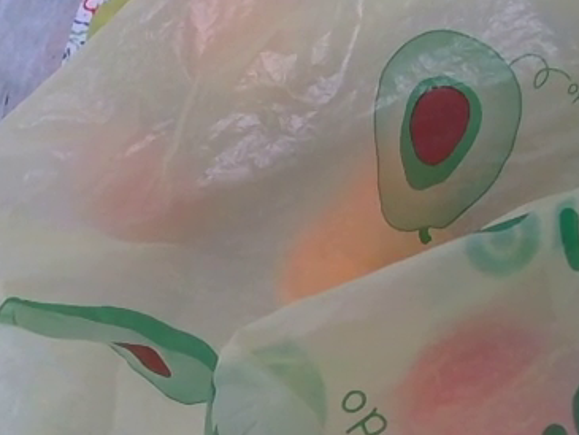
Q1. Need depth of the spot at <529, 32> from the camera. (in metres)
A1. I'd estimate 0.19 m.

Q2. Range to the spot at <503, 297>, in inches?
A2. That's 6 in.

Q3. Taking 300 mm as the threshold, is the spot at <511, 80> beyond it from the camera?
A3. no

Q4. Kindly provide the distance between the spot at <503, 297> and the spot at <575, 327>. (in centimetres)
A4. It's about 2 cm.

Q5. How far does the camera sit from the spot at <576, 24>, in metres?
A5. Looks like 0.19 m.

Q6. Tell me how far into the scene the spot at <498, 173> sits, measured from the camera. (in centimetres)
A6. Roughly 20 cm.

